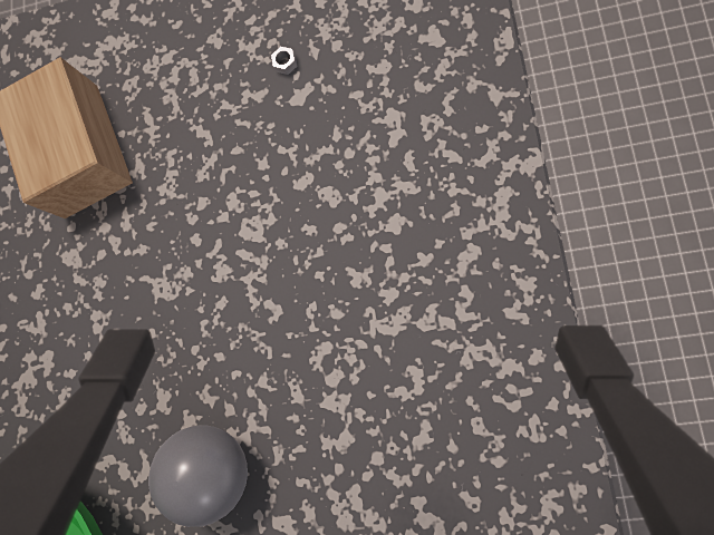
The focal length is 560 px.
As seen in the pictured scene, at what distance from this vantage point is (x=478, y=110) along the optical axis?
302 mm

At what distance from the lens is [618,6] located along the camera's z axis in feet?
3.797

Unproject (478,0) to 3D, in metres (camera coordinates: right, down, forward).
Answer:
(0.067, -0.149, 0.313)

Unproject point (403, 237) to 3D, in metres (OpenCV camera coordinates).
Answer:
(0.025, -0.016, 0.297)

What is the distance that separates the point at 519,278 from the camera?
0.282 metres

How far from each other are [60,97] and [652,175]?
1.070 m

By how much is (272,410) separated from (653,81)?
44.41 inches

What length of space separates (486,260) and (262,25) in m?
0.195

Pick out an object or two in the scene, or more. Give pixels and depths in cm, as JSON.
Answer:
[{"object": "block", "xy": [60, 139], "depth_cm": 30.4}, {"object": "nut", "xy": [281, 55], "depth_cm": 32.6}, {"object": "ball", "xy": [198, 476], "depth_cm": 24.9}]

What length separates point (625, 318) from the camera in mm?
1048

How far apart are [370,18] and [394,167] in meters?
0.093

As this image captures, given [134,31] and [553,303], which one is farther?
[134,31]

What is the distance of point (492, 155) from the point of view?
0.296 meters

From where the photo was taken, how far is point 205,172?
0.325 metres

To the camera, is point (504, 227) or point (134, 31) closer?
point (504, 227)

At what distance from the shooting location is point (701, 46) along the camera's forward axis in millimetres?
1113

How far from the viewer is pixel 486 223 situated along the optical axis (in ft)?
0.951
